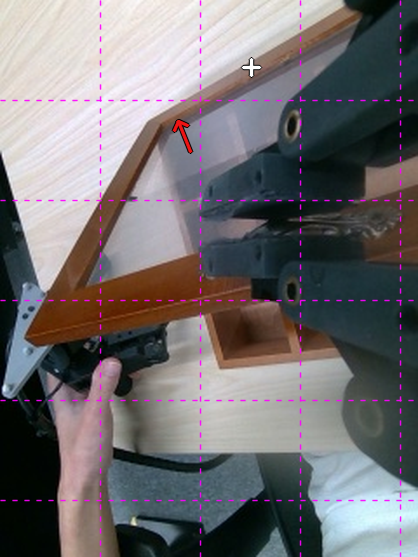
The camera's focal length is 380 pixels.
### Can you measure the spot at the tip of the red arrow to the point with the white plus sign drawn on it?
approx. 7.0 cm

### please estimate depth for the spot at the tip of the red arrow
approx. 30.2 cm

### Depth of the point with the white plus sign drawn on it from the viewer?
approx. 26.7 cm

